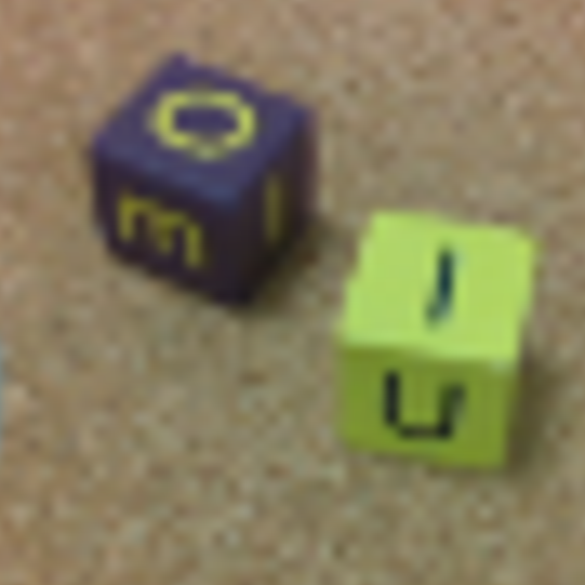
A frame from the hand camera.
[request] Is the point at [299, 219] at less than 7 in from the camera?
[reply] No.
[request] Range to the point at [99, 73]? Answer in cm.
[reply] 35.8
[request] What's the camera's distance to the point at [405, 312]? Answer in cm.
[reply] 26.0
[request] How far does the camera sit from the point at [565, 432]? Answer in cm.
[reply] 28.5
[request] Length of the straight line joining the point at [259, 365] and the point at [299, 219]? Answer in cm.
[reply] 3.7
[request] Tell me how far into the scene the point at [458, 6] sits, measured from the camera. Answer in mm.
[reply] 374
